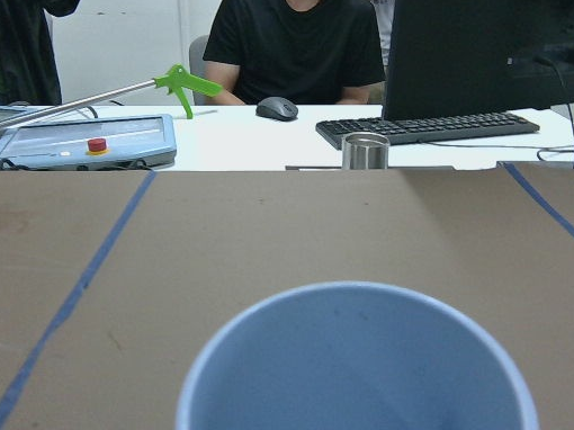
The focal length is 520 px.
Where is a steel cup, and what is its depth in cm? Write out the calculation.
Position in the image: (367, 150)
Opposite edges: (341, 150), (388, 150)
Size in pixels = 388 - 341 = 47 px
True size ≈ 5.7 cm
Distance from the camera = focal length * true size / size in pixels = 520 * 5.7 / 47 = 63.1 cm
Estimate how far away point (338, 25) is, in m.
1.425
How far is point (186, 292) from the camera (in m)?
0.369
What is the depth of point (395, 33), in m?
0.617
